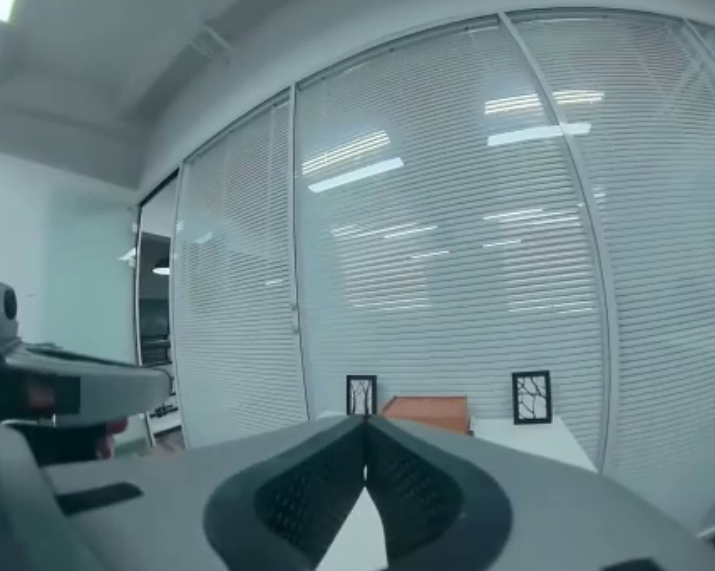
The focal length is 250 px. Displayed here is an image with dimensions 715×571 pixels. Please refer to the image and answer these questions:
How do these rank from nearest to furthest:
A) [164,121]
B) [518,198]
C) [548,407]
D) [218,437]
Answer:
[548,407], [518,198], [218,437], [164,121]

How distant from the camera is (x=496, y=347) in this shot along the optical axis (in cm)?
68.4

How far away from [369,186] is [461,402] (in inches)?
31.83

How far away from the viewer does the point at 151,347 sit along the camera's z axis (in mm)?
2209

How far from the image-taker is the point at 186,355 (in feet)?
4.581

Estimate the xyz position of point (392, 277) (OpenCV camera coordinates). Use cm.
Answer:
(11.9, -2.9, 85.2)

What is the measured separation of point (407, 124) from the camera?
2.875 ft

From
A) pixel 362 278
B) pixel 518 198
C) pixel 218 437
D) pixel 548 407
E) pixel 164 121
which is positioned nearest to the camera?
pixel 548 407

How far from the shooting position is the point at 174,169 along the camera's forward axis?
1.657 meters

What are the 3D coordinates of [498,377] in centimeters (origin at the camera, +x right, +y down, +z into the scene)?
(42.2, 27.8, 67.2)

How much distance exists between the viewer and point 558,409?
57.8cm

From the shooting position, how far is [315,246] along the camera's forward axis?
3.307 feet

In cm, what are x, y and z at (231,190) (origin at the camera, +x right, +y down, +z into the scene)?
(-71.0, -53.9, 131.5)

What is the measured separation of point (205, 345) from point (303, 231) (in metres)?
0.894

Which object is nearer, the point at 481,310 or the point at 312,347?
the point at 481,310

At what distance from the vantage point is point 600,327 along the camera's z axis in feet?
1.798

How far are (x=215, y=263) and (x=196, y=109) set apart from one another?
145.9cm

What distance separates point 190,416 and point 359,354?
52.24 inches

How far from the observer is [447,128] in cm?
80.5

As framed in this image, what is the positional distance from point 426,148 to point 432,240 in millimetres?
352

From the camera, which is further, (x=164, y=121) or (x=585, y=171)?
(x=164, y=121)

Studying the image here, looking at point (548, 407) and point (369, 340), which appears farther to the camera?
point (369, 340)

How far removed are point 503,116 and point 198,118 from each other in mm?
2095
